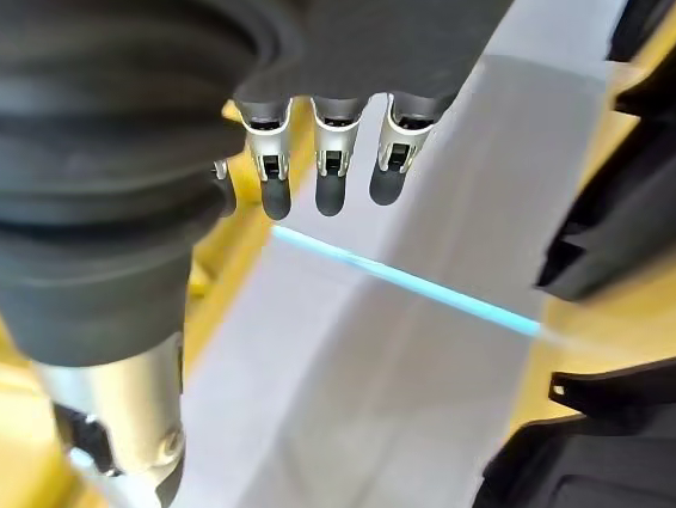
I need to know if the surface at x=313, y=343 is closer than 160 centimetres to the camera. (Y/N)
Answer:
Y
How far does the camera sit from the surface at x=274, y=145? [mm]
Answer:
The depth is 138 millimetres.
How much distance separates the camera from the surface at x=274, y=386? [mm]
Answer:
It's about 623 millimetres away.
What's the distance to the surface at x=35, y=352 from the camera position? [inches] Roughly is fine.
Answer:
The depth is 3 inches.
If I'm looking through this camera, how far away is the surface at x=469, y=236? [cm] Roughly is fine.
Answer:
73 centimetres.
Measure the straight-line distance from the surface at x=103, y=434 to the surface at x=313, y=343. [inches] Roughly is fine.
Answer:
That's roughly 23 inches.
